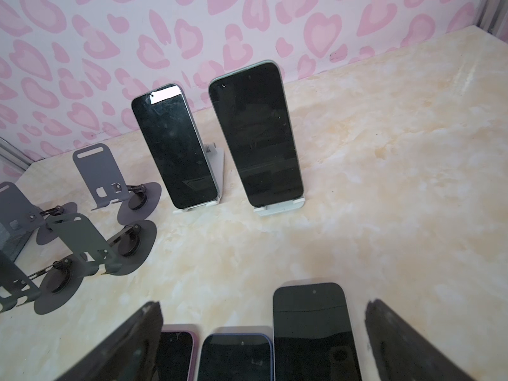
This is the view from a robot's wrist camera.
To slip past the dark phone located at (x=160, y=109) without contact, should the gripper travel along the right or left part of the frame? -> right
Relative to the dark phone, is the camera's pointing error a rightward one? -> yes
